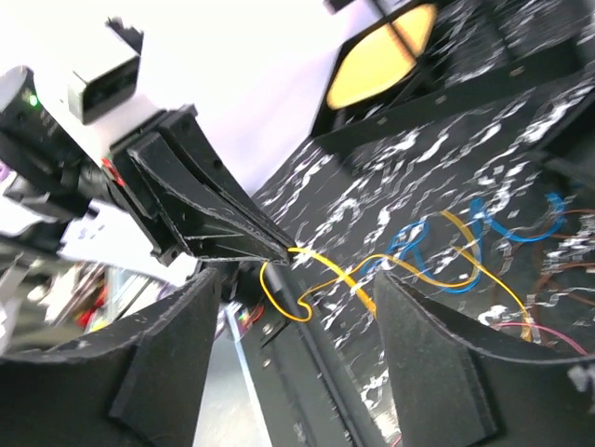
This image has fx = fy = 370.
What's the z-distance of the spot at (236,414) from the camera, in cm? About 58.6 cm from the camera.
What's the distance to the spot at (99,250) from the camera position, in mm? Maybe 530 mm.
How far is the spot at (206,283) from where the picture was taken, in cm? Close to 12.4 cm.
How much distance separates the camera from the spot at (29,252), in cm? 49.5 cm from the camera.
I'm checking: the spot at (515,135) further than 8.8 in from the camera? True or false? True
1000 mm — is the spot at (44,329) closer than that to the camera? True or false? False
